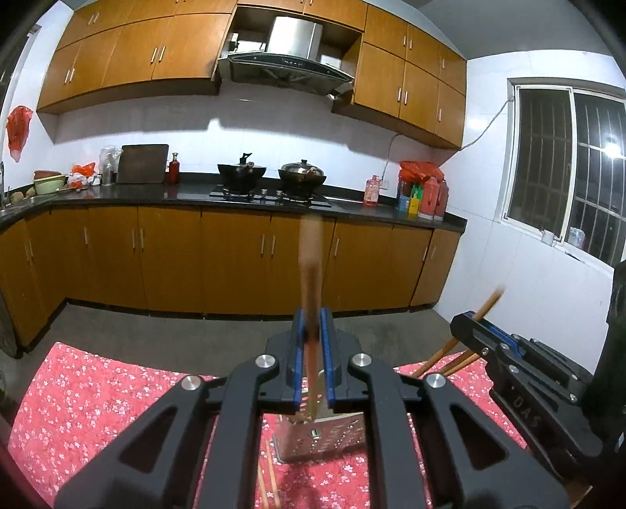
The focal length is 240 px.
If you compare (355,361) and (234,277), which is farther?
(234,277)

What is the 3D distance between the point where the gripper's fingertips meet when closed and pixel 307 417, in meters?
0.13

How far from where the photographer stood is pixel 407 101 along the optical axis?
140.8 cm

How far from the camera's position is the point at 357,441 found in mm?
253

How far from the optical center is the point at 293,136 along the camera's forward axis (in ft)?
5.41

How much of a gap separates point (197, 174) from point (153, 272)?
30.55 inches

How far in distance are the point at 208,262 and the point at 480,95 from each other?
2.50 meters

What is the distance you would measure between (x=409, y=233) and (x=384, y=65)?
125.0cm

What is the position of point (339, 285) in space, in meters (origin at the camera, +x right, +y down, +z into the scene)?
(0.176, 0.196, 1.561)

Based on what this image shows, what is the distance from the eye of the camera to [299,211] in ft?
4.26

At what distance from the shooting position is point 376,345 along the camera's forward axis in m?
1.43

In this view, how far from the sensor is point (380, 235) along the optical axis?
1507mm

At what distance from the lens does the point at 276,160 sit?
1.68 m

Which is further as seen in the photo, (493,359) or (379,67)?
(379,67)

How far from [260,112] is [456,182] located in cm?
172.5

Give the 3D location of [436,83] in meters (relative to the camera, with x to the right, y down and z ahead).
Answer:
(1.018, -1.400, 1.393)

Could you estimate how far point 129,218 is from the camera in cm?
101.9

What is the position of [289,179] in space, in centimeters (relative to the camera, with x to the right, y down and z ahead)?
(-14.2, -47.7, 146.5)

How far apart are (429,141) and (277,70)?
1436mm

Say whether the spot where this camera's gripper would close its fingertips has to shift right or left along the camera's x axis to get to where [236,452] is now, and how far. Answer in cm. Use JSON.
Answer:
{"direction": "left", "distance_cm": 1.7}

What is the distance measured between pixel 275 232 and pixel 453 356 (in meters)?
1.05

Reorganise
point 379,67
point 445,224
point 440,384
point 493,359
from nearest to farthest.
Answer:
point 440,384
point 493,359
point 379,67
point 445,224

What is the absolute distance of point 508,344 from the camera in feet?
0.34

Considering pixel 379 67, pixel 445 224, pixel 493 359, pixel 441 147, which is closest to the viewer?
pixel 493 359

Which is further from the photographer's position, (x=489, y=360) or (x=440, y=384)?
(x=489, y=360)

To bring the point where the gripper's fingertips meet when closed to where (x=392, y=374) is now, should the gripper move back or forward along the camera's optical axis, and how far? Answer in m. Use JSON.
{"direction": "back", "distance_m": 0.063}

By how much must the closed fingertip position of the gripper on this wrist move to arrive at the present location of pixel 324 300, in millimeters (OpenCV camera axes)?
(85, 263, 1447)
